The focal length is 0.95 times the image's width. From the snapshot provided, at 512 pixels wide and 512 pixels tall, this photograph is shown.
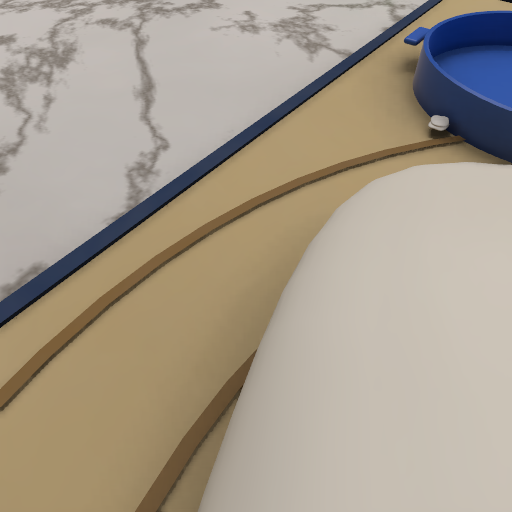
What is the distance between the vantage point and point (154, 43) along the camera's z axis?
37.8cm

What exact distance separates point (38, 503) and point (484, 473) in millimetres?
120

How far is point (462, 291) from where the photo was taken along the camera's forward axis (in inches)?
3.91

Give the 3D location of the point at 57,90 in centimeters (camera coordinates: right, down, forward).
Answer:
(-12.9, -10.8, 32.0)

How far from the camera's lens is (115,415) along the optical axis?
15.4 centimetres

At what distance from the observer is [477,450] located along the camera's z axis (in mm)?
69

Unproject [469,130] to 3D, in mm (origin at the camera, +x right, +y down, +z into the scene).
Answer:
(117, -69, 270)

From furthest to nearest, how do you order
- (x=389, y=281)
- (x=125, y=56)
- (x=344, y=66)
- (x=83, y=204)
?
(x=125, y=56) → (x=344, y=66) → (x=83, y=204) → (x=389, y=281)

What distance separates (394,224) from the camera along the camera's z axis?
127 millimetres

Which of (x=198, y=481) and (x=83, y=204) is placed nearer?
(x=198, y=481)

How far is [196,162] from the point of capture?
26.9 cm

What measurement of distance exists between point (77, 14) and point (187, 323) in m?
0.350

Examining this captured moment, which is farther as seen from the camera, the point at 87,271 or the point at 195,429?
the point at 87,271

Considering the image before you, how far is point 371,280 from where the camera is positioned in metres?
0.109

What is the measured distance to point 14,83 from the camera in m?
0.324

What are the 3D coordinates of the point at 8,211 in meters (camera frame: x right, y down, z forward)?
(-0.118, -0.021, 0.234)

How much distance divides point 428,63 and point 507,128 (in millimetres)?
66

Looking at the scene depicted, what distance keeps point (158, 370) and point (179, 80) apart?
234 millimetres

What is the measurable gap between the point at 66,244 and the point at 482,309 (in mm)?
181

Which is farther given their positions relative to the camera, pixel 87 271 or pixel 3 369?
pixel 87 271

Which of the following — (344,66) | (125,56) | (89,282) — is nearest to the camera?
(89,282)

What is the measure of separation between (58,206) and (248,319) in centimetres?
11.9

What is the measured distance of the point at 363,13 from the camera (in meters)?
0.442
